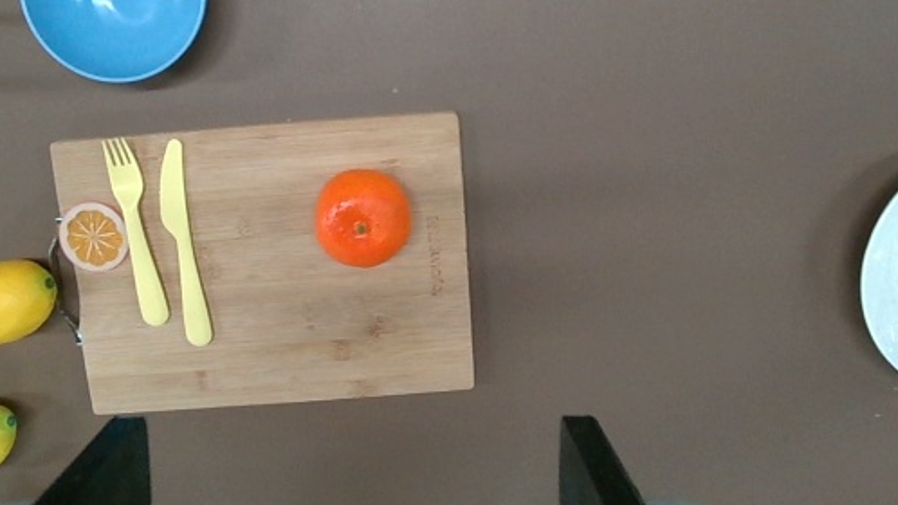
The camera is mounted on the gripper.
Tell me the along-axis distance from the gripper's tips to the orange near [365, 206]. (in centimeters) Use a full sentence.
The forward distance from the fingertips along the gripper's pointing direction to the orange near [365, 206] is 35.0 cm.
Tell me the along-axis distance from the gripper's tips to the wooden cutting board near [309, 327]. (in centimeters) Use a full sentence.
The forward distance from the fingertips along the gripper's pointing direction to the wooden cutting board near [309, 327] is 41.5 cm.
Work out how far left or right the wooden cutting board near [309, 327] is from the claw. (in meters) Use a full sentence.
I need to move sideways to line up with the wooden cutting board near [309, 327], and the move is 0.067 m left.
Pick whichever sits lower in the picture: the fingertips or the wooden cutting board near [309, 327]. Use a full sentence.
The fingertips are lower in the picture.
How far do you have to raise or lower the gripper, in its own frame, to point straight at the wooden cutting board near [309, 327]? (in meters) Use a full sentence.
The gripper's vertical error to the wooden cutting board near [309, 327], expressed in its own frame, is 0.108 m down.
